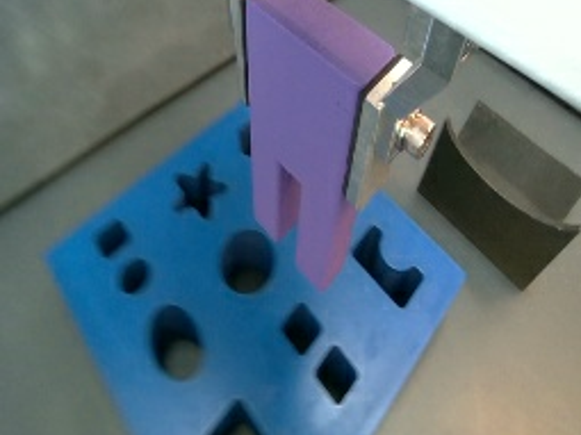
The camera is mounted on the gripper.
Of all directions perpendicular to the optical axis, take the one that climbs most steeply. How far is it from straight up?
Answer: around 55 degrees
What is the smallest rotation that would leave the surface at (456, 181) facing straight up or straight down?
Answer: around 90 degrees
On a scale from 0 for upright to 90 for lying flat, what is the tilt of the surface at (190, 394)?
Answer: around 89 degrees
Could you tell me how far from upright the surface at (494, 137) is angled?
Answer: around 39 degrees
